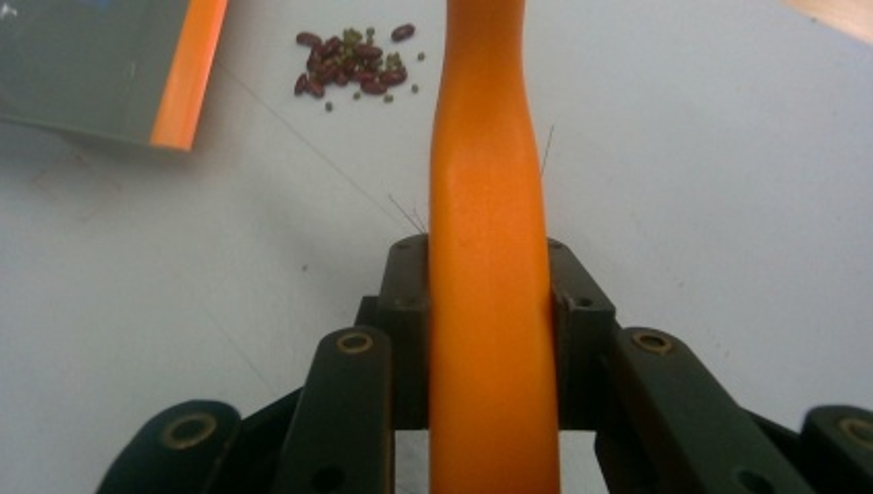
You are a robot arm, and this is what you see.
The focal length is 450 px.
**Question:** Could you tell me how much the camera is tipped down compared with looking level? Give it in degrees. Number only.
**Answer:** 64

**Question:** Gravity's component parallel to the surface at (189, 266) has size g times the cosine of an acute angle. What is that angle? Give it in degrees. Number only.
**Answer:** 90

